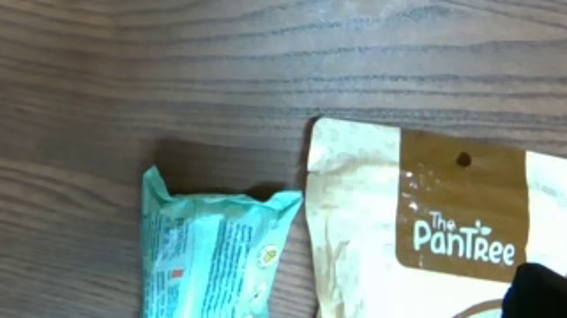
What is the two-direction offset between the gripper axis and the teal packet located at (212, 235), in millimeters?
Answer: 7 to the left / 107 down
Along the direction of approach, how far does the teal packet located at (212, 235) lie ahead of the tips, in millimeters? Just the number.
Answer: 138
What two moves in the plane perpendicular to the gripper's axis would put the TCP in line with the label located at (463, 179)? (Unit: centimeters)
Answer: 11.6 to the right / 9.3 down
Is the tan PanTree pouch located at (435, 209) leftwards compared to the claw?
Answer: No
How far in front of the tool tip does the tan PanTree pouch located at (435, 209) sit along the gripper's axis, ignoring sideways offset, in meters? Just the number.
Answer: 0.149
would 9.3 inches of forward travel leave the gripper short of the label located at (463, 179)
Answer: No
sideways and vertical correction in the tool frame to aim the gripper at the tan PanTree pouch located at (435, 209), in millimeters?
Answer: 99 to the right / 101 down
